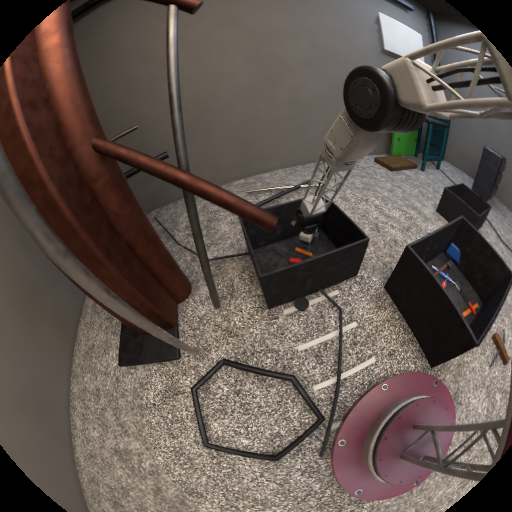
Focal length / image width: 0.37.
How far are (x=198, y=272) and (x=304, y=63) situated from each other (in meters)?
2.006

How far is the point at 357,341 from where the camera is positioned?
2.181 feet

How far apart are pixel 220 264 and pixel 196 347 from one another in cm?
49.0

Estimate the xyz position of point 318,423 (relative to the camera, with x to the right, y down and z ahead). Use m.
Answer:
(0.220, 0.589, 0.465)

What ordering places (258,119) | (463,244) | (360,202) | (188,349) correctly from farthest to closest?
(258,119) > (360,202) > (463,244) > (188,349)

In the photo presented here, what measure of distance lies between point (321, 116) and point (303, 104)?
0.786 ft

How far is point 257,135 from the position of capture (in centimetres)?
154.2

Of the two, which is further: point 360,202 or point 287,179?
point 287,179

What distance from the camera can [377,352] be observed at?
23.94 inches

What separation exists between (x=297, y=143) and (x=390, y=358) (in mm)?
1917

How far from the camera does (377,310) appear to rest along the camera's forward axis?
0.730 m

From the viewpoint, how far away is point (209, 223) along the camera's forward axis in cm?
139.3

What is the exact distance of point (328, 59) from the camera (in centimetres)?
103.7

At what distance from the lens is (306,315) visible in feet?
2.615

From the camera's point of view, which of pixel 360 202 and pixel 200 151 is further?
pixel 200 151

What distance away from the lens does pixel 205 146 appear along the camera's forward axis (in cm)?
149.8

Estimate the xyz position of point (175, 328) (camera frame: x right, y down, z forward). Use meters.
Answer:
(-0.389, 0.350, 0.824)

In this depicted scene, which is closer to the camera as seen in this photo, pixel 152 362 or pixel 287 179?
pixel 152 362

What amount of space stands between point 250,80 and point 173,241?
1.510 meters

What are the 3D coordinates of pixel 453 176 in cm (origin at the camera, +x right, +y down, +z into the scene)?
(269.5, -108.5, 143.7)

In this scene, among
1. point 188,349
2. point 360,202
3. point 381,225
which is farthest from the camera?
point 360,202

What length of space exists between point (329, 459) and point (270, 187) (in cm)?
182.3

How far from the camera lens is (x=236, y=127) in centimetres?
144.4
